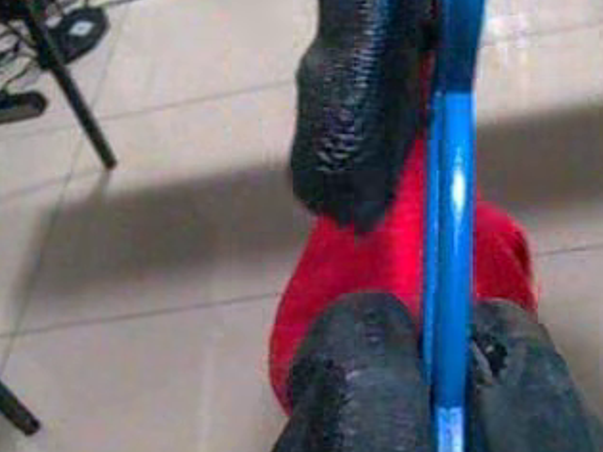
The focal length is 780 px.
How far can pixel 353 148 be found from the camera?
8.6 centimetres

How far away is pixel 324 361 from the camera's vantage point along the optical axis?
0.075 metres

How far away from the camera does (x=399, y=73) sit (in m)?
0.095

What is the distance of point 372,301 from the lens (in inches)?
3.27

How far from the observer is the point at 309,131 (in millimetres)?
88

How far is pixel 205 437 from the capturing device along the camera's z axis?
1.035 meters

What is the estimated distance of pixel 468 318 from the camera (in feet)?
0.259

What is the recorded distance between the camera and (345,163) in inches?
3.36

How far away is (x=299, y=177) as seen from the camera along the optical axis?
0.089 m
